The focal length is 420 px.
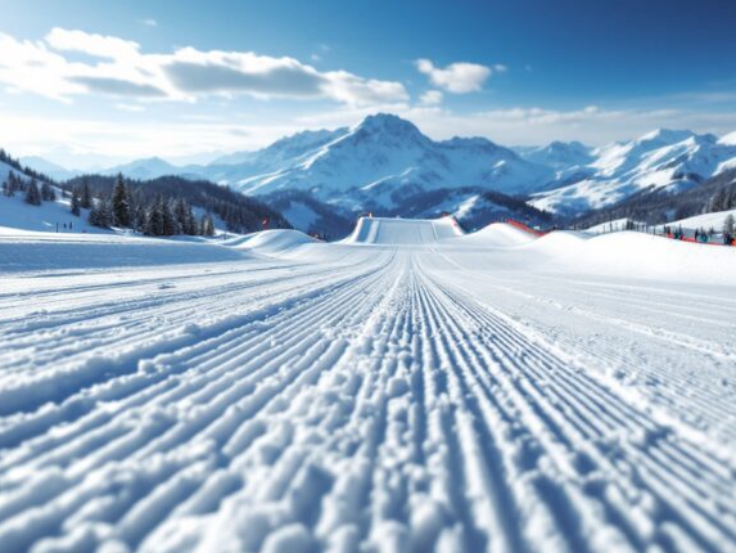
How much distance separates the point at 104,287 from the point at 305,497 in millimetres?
8957

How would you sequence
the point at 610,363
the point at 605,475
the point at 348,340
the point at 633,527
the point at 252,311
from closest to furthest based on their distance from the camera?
the point at 633,527, the point at 605,475, the point at 610,363, the point at 348,340, the point at 252,311

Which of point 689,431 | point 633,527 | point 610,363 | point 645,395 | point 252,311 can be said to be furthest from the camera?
point 252,311

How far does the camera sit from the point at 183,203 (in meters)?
52.8

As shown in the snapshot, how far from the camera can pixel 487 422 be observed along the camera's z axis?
10.4 feet

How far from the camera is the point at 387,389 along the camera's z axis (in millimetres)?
3870

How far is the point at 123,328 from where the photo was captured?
18.7ft

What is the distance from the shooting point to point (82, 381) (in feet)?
12.6

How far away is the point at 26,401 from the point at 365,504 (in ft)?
9.15

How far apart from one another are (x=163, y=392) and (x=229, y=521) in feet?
6.30

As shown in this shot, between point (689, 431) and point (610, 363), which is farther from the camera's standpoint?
point (610, 363)

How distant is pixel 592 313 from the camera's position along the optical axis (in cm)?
781

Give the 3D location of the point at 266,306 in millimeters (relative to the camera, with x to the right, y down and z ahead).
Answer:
(-1856, 558, 7988)

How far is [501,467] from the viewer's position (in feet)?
8.41

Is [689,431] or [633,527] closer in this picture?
[633,527]

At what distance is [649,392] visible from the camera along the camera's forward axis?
11.8 feet

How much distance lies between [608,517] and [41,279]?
12.0 meters

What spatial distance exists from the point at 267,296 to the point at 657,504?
8207mm

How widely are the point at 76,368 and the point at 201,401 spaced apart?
1.37m

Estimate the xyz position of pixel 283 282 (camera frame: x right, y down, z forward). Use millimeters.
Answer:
(-2429, 160, 12490)

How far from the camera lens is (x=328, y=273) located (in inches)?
650

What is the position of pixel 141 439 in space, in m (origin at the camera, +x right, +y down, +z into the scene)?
(-1.46, 1.06, 2.88)
